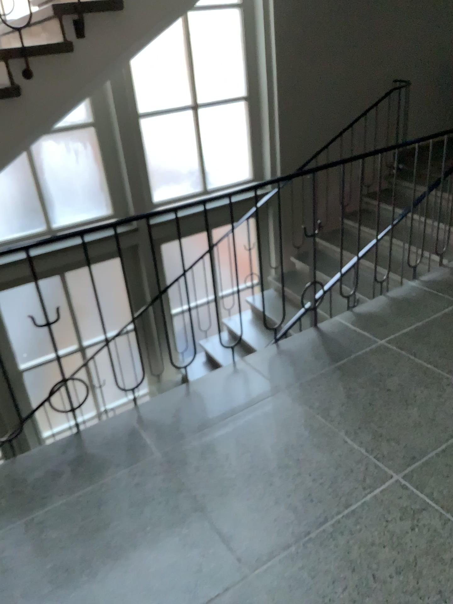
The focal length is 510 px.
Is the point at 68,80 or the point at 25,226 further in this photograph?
the point at 25,226

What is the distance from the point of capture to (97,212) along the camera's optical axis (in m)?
4.87

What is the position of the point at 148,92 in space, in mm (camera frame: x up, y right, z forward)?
(1890, -714, 4719)

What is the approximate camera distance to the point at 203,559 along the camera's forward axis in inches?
66.4

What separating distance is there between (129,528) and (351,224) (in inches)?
76.6

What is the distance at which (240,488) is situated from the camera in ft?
6.35

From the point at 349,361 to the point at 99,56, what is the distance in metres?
2.00

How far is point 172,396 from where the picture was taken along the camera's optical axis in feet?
8.20

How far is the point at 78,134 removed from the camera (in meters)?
4.53

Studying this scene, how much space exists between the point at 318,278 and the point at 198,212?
2.98 feet

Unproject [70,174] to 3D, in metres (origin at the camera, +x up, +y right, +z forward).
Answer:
(1.10, -1.41, 4.63)

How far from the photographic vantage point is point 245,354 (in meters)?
2.74

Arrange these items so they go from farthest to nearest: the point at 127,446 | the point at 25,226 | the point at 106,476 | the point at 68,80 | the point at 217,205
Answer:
the point at 25,226
the point at 68,80
the point at 217,205
the point at 127,446
the point at 106,476

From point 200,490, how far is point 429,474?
865mm

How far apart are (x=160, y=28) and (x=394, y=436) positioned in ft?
7.81

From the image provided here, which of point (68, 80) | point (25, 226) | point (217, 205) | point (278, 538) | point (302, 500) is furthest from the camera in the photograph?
point (25, 226)

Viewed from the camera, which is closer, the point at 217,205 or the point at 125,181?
the point at 217,205

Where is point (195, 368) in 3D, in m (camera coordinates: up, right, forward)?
(-0.38, -0.15, 2.65)

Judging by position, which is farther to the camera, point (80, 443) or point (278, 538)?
point (80, 443)

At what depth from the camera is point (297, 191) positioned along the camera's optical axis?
263cm

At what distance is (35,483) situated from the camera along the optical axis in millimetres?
2062

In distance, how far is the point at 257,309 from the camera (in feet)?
9.00

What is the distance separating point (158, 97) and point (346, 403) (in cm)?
356
